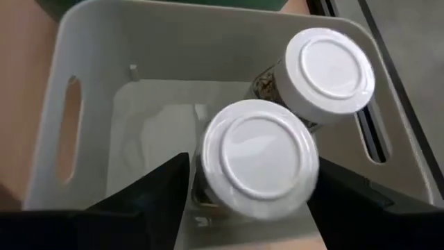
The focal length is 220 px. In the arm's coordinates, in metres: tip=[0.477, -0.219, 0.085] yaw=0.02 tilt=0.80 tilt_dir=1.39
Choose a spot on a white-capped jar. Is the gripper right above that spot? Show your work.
White-capped jar: at (258, 154)
Going straight down, the gripper lands at: (242, 161)
Error right in the picture ≈ -0.003 m
Error up in the picture ≈ -0.005 m (as if seen from straight overhead; perspective puts the point's pixel above the landing spot)
Picture right, in the arm's axes = (cos(yaw), sin(yaw)) = (cos(0.02), sin(0.02)) = (1.000, 0.020)
Picture up, in the arm's axes = (-sin(yaw), cos(yaw)) = (-0.020, 1.000)
Move = error right · picture right + error up · picture up = -0.003 · (1.000, 0.020) + (-0.005) · (-0.020, 1.000) = (-0.003, -0.005) m
Target = tip + move = (0.477, -0.219) + (-0.003, -0.005) = (0.474, -0.224) m
Distance to move = √((-0.003)² + (-0.005)²) = 0.006 m
Lined up (within 0.02 m)? 0.006 < 0.02, so yes
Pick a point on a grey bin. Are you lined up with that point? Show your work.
Grey bin: at (91, 91)
Going straight down, the gripper lands at: (242, 161)
Error right in the picture ≈ -0.090 m
Error up in the picture ≈ 0.051 m
Picture right, in the arm's axes = (cos(yaw), sin(yaw)) = (cos(0.02), sin(0.02)) = (1.000, 0.020)
Picture up, in the arm's axes = (-sin(yaw), cos(yaw)) = (-0.020, 1.000)
Move = error right · picture right + error up · picture up = -0.090 · (1.000, 0.020) + 0.051 · (-0.020, 1.000) = (-0.091, 0.049) m
Target = tip + move = (0.477, -0.219) + (-0.091, 0.049) = (0.386, -0.170) m
Distance to move = √((-0.091)² + 0.049²) = 0.103 m
Lined up (within 0.02 m)? 0.103 ≥ 0.02, so no
